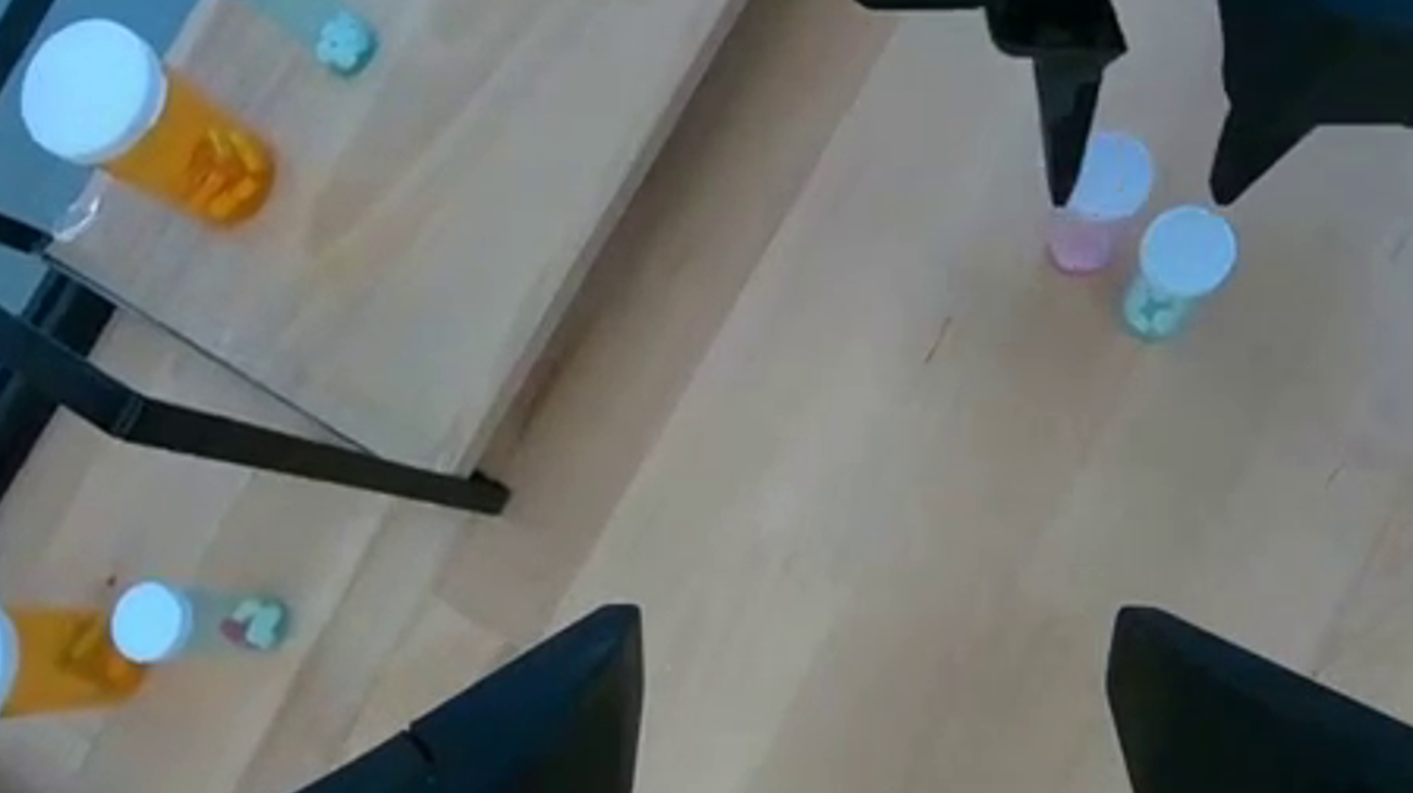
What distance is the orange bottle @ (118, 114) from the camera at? 313 mm
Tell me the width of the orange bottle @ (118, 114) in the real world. 39 mm
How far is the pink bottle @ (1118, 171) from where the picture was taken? 305 mm
